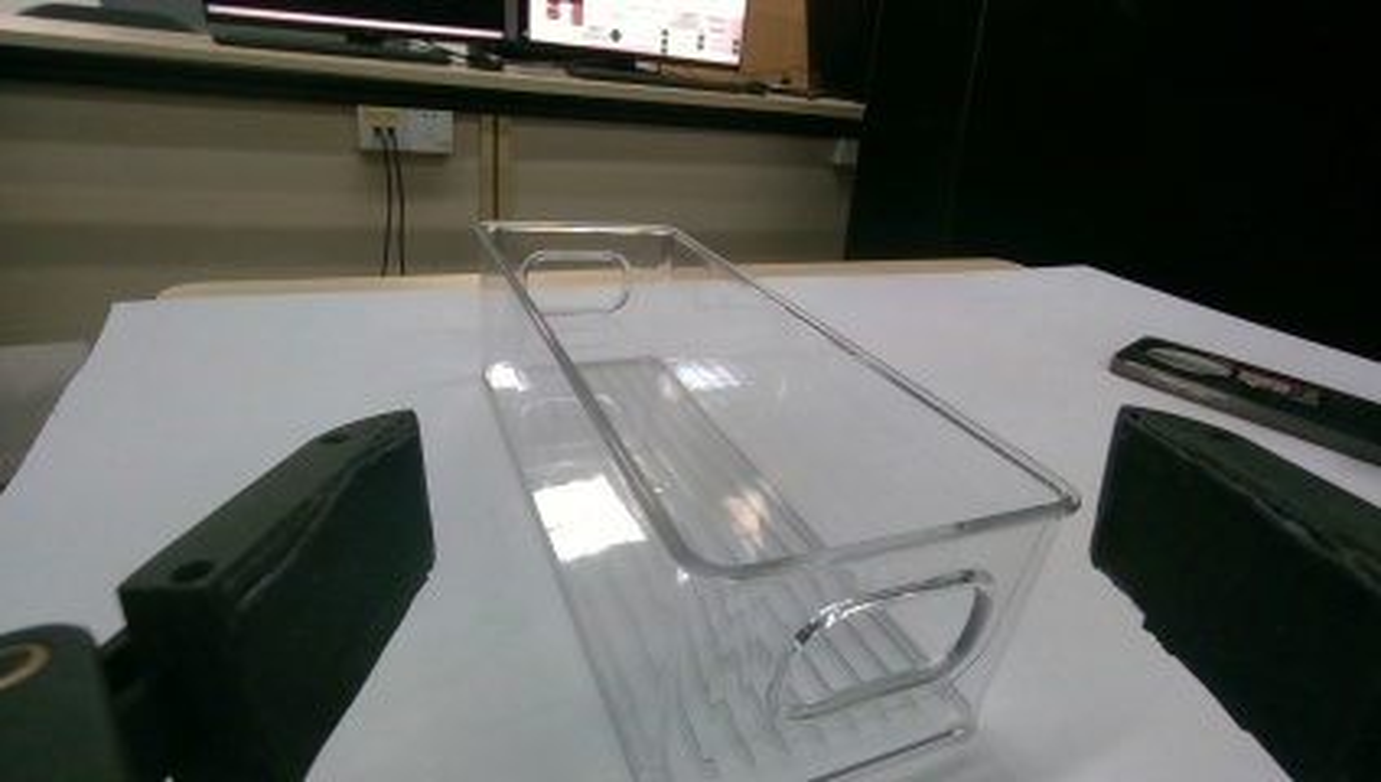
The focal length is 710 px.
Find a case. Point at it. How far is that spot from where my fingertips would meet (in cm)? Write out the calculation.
Where the fingertips would meet: at (751, 437), depth ≈ 11.4 cm
Case: at (799, 526), depth ≈ 26.3 cm
Ahead = object depth - fingertip depth = 26.3 - 11.4 = 14.9 cm
Right of the fingertips ≈ 3.1 cm
Down from the fingertips ≈ 4.3 cm
Straight-line distance = √(ahead² + right² + down²) = √(14.9² + 3.1² + 4.3²) = 15.8 cm
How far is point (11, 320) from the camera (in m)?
1.184
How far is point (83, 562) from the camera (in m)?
0.216
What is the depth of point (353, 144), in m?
1.324
